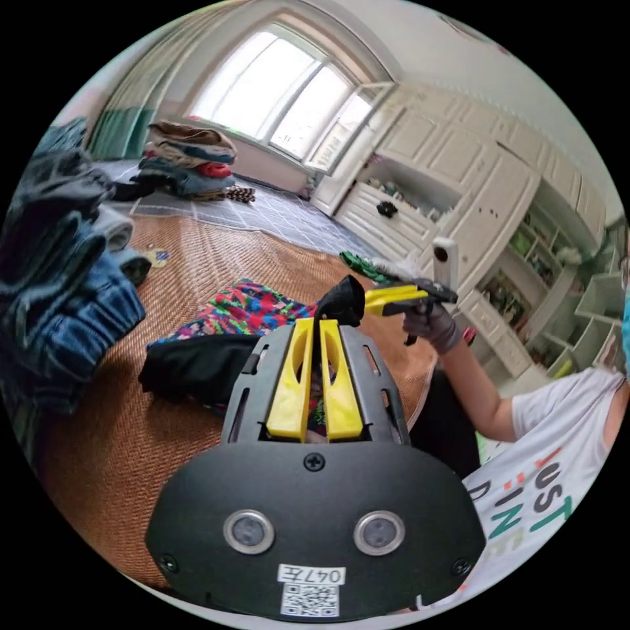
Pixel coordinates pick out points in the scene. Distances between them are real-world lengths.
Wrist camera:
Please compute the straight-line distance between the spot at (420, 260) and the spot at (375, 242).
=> 66.8 cm
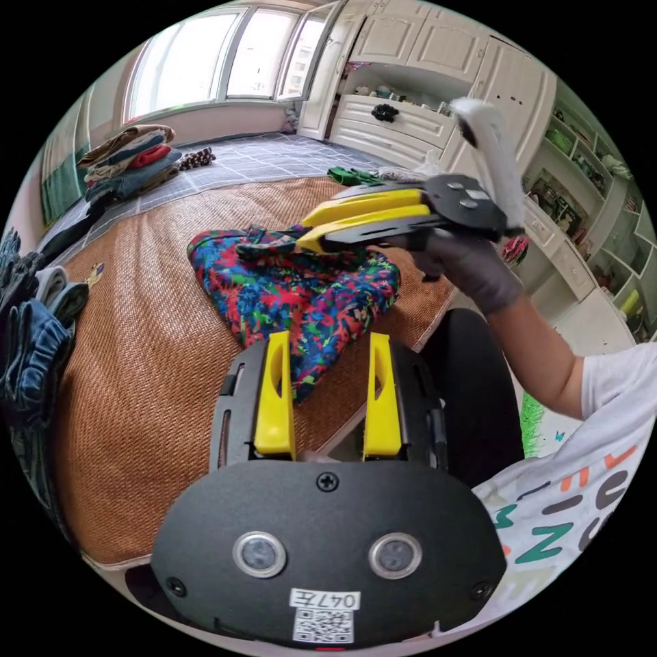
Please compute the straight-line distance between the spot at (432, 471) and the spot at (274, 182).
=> 110.3 cm
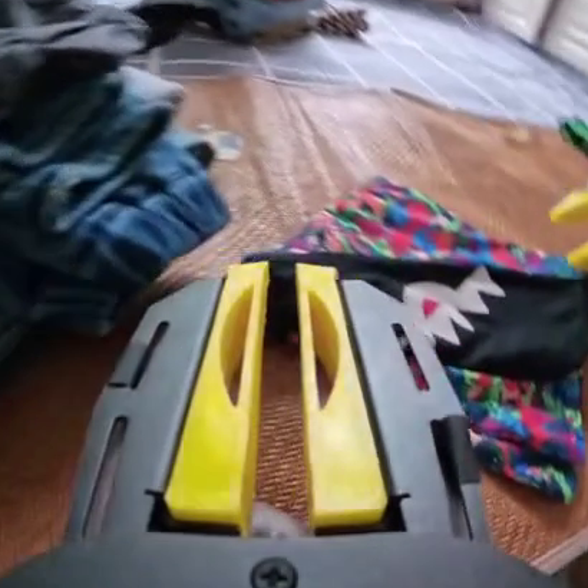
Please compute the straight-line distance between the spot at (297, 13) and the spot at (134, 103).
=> 104.7 cm
